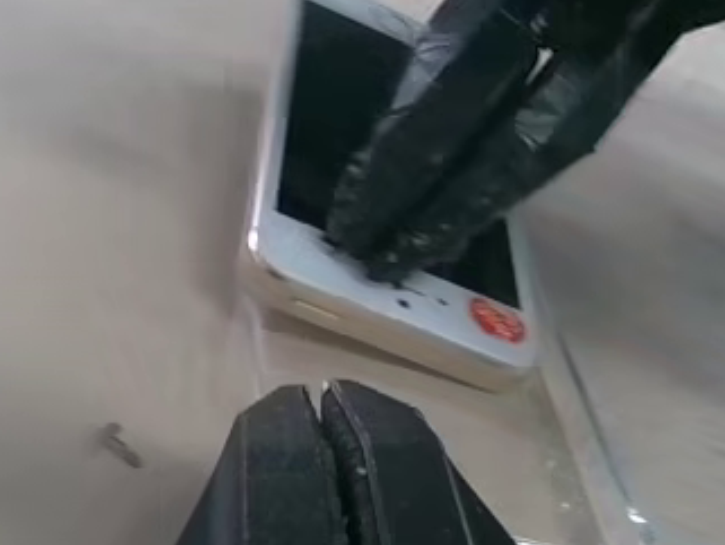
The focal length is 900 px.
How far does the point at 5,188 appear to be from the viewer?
0.140 m

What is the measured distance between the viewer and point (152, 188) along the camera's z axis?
154 millimetres

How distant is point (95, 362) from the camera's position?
119mm

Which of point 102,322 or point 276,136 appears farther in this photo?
point 276,136

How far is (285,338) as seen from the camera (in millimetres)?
138

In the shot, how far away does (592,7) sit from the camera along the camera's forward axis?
5.87 inches

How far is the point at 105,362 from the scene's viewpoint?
0.391 feet

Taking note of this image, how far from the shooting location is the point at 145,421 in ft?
0.373

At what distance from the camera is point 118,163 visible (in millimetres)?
157

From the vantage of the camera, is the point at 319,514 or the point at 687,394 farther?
the point at 687,394

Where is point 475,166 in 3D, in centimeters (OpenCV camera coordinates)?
(1.7, -1.6, 14.5)

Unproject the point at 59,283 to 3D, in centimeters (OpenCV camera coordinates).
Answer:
(-4.5, 0.1, 12.8)

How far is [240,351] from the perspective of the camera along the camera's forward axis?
131 mm

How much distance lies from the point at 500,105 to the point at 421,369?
0.043 meters

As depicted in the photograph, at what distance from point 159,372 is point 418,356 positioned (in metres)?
0.045

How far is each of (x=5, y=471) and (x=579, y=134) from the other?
0.097 meters

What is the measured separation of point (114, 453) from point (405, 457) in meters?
0.049

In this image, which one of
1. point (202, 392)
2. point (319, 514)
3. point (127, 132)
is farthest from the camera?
point (127, 132)

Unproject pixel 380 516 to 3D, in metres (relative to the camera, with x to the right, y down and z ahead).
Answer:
(0.001, 0.019, 0.068)

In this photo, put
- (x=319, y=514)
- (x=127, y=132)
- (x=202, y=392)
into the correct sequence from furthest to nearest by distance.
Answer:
(x=127, y=132) > (x=202, y=392) > (x=319, y=514)

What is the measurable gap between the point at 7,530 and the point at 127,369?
0.031 m

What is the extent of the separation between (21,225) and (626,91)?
3.79 inches

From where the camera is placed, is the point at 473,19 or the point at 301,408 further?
the point at 473,19
